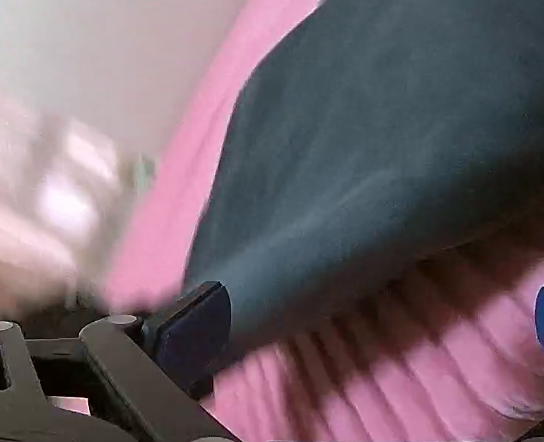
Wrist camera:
How far is the point at <88, 434> from the point at <140, 47> in m?
Answer: about 1.57 meters
Need to know if the point at <19, 123> is further from the camera than the point at <88, 434>. Write 1 for yes and 0 for no.
Answer: 1
Say the depth of the point at <35, 275>. (Unit: m)
Answer: about 2.63 meters
At what distance from the camera does the point at <140, 47> appear in m?
Answer: about 1.51 meters
From the camera's point of view, which is nearer: the point at <152, 135> or the point at <28, 184>?
Answer: the point at <152, 135>
Please compute the straight-line distance between the point at <19, 123> and the point at <35, 275>. (Unit: m)
Answer: about 0.74 meters
please estimate depth for the point at <156, 19>
(Unit: m)
Answer: about 1.48 meters
how far is the point at <28, 184> from the point at <156, 19> in real life
(Unit: m)
Answer: about 1.37 meters
